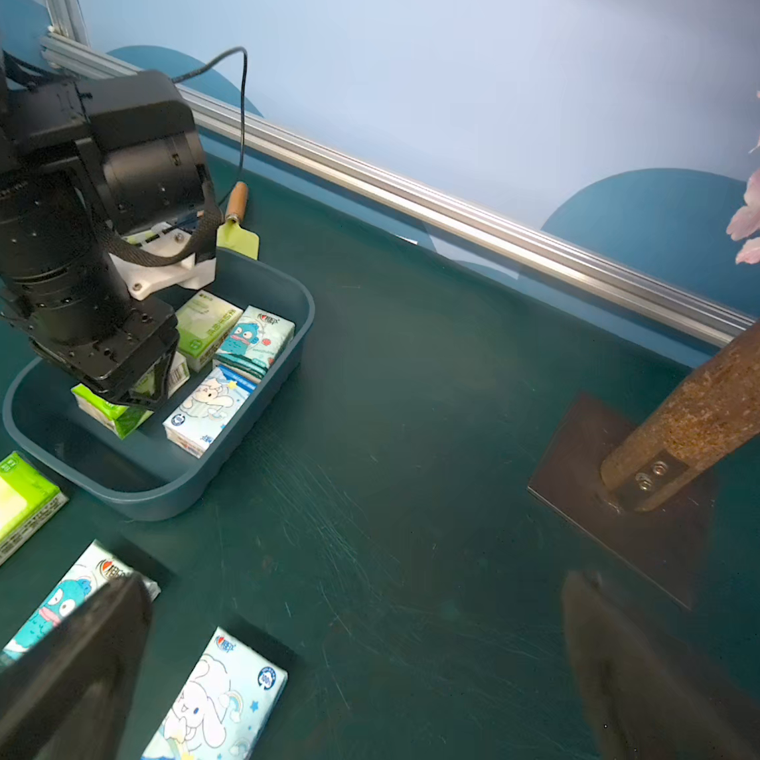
[request] hmm, the light blue cartoon packet near (212, 726)... left of my hand or right?
[reply] Going by the photo, left.
[request] hmm, the dull blue storage box near (141, 474)... left of my hand or right?
[reply] Going by the photo, left.
[request] Along the viewing direction, how far away is the light blue cartoon packet near (212, 726)? (Unit: centimeters)
[reply] Roughly 26.1 cm from the viewpoint.
[request] Vertically, in the gripper's view, how far is the light blue cartoon packet near (212, 726) from the jaws' center line? (Unit: centimeters)
[reply] 21.2 cm down in the wrist view.
[request] How far forward is the dull blue storage box near (141, 474), measured from the fingertips along where the gripper points? (Unit: centimeters)
[reply] The dull blue storage box near (141, 474): 22.4 cm.
